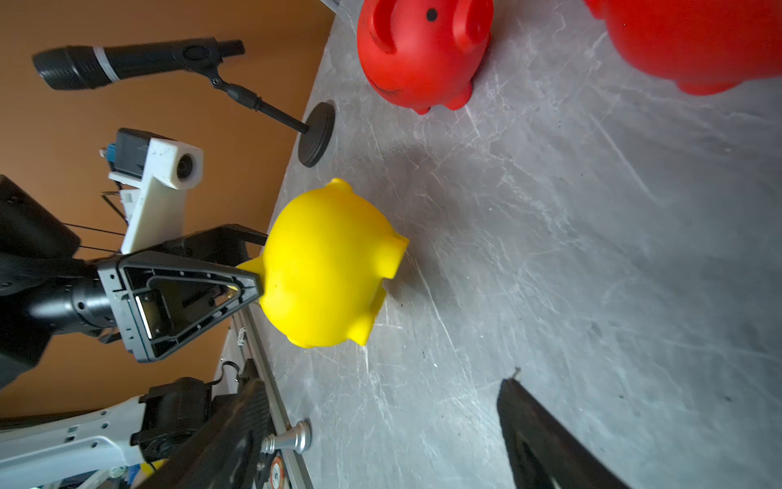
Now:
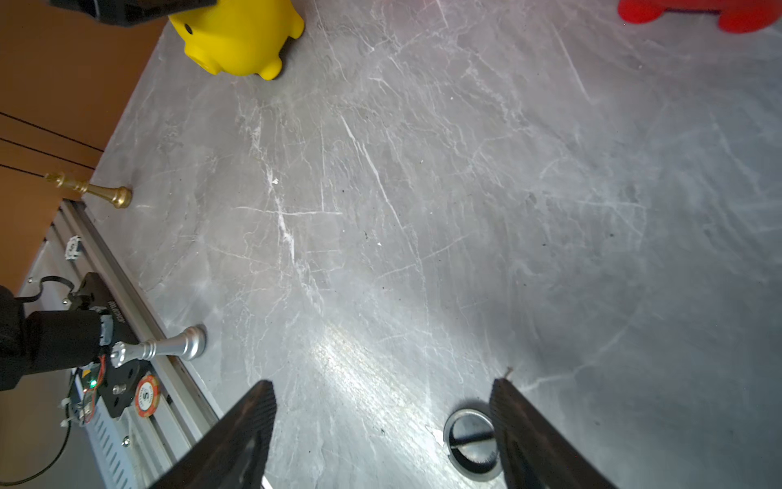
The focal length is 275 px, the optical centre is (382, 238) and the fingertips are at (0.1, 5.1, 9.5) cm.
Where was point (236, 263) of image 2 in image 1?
[329, 365]
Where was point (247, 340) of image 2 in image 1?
[338, 444]
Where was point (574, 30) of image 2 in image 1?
[620, 117]
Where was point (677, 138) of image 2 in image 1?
out of view
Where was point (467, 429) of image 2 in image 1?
out of view
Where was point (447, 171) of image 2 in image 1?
[493, 289]
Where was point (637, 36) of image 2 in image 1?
[715, 110]
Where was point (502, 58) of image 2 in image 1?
[538, 160]
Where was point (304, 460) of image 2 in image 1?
out of view
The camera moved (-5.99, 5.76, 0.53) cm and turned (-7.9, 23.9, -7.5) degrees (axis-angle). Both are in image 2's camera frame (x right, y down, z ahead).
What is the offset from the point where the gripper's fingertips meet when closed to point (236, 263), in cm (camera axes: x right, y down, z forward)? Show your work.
Match in image 1: (329, 365)
Lens distortion: small, but non-square pixels can throw off triangulation
Depth ≈ 28.3 cm
Right of the camera ≈ -15.1 cm
Down from the camera ≈ 2.3 cm
Offset = (right, down, depth) − fingertips = (-15.1, 2.3, 28.3) − (0.1, 5.1, 9.5) = (-15.2, -2.8, 18.8) cm
If I closed now, would that point be between the fingertips? no
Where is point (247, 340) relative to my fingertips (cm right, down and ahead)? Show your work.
Match in image 1: (338, 444)
Lens distortion: small, but non-square pixels can throw off triangulation
Depth ≈ 25.8 cm
Right of the camera ≈ -12.7 cm
Down from the camera ≈ 8.9 cm
Offset = (right, down, depth) − fingertips = (-12.7, 8.9, 25.8) − (0.1, 5.1, 9.5) = (-12.8, 3.8, 16.3) cm
If I closed now, would that point be between the fingertips? no
